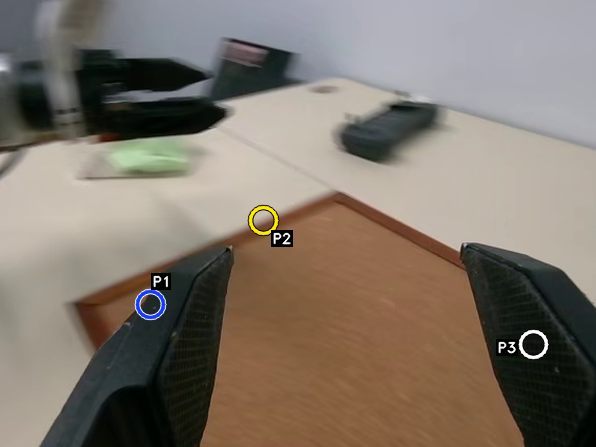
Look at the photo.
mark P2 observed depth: 42.9 centimetres
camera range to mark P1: 7.1 centimetres
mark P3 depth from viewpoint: 7.0 centimetres
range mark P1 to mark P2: 35.9 centimetres
